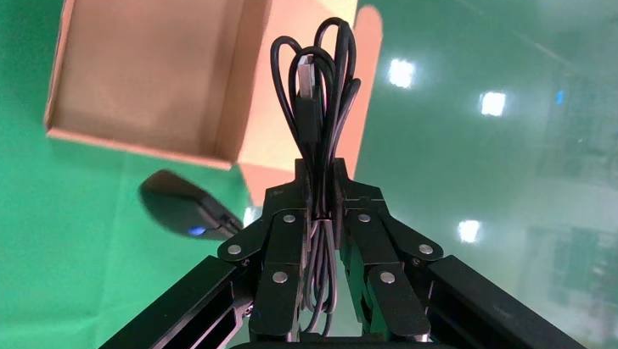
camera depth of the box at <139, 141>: 39.5 cm
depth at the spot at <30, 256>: 35.3 cm
